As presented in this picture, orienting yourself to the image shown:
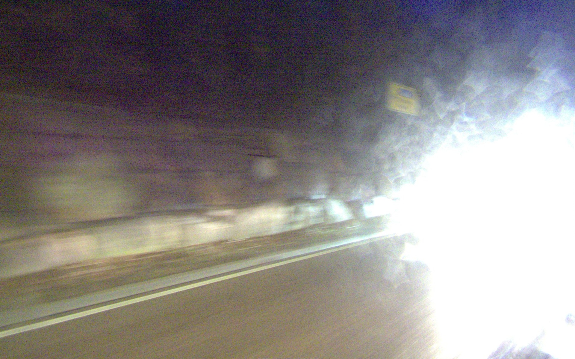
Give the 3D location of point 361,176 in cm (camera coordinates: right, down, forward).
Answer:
(235, 1, 900)

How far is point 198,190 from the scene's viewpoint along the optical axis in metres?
5.67

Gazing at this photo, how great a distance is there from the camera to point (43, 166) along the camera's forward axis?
4282mm

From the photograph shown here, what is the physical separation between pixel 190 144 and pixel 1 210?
2.84 meters

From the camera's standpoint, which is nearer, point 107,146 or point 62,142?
point 62,142

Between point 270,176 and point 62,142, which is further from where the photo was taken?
point 270,176

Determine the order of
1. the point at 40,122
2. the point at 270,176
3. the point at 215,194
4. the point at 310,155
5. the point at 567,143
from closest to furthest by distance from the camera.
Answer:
1. the point at 40,122
2. the point at 215,194
3. the point at 270,176
4. the point at 310,155
5. the point at 567,143

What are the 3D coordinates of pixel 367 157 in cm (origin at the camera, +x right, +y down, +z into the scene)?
(264, -57, 933)

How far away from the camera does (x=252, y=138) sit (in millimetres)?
6605

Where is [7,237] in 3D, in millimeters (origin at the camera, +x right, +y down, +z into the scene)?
(-3585, 767, 3865)

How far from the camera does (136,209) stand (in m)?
5.00

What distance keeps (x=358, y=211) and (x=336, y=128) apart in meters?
6.36

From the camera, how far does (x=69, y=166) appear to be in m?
4.39

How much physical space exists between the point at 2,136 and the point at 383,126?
643 inches

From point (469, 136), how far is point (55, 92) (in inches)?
1112

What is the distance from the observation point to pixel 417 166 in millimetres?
11492

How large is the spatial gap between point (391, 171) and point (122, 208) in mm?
8204

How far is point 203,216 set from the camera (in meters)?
5.73

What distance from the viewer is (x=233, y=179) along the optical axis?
618 centimetres

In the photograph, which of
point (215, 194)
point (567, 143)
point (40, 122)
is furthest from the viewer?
point (567, 143)

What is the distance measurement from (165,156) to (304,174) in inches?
134

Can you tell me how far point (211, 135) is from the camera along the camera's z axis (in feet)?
19.8

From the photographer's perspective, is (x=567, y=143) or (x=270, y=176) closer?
(x=270, y=176)
